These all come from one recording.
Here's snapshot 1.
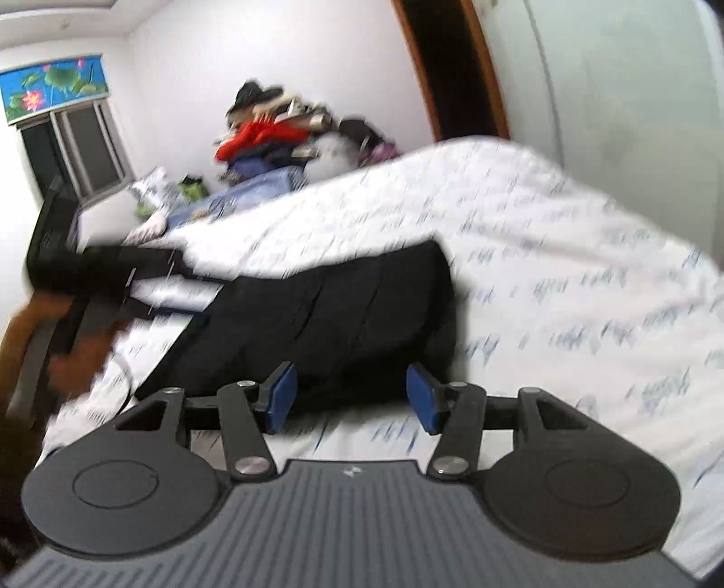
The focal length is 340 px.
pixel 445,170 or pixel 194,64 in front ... Pixel 445,170
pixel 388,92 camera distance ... 2.5 m
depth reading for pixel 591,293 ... 0.2 m
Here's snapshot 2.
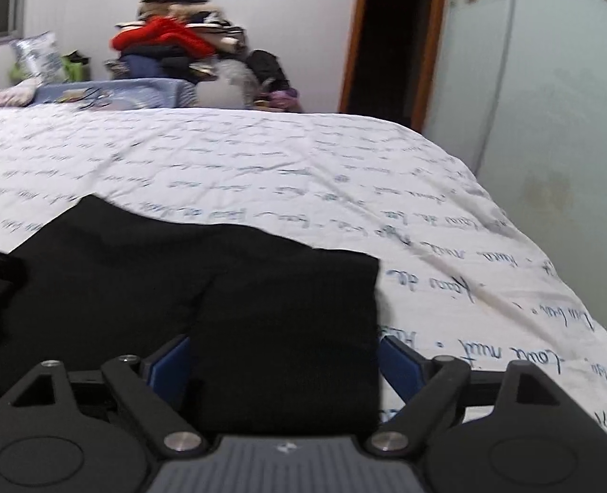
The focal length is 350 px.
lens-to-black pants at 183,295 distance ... 0.2 m
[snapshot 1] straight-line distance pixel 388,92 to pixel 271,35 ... 1.2 m
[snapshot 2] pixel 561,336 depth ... 0.2 m
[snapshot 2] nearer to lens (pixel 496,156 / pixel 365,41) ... Pixel 496,156
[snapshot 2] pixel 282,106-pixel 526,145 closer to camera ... Pixel 526,145
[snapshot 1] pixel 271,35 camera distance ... 2.3 m
